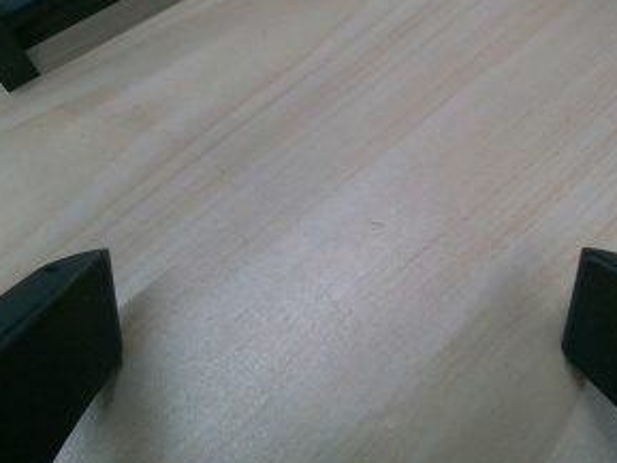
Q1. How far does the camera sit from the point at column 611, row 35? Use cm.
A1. 18.1 cm

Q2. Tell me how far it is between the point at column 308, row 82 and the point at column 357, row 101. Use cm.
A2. 2.0 cm

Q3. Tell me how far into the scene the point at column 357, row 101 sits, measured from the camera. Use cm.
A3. 16.7 cm

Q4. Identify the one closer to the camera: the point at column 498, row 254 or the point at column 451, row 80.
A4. The point at column 498, row 254

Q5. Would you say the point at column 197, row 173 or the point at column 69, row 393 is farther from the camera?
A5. The point at column 197, row 173

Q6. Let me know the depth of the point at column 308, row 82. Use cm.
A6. 17.2 cm

